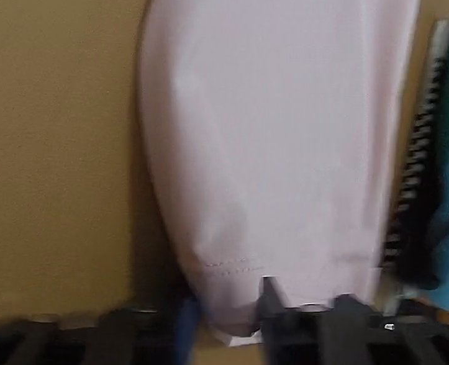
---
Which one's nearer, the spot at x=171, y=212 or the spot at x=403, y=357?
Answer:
The spot at x=403, y=357.
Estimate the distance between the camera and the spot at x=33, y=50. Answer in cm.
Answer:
Approx. 10.1 cm.
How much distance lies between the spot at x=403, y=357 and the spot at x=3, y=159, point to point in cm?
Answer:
Approx. 9.7 cm.
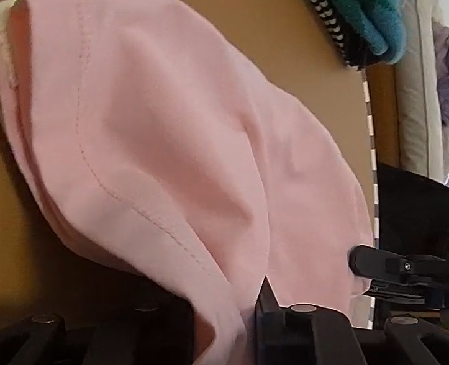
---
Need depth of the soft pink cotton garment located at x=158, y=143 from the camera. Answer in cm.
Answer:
Approx. 12.9 cm.
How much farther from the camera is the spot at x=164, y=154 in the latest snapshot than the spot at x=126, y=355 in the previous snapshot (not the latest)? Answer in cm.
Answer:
4.9 cm.
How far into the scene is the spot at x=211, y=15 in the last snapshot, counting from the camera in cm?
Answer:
Approx. 22.1 cm.
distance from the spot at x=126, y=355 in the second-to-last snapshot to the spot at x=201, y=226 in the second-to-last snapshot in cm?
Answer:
Approx. 6.5 cm.
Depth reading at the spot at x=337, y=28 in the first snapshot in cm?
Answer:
Approx. 21.8 cm.
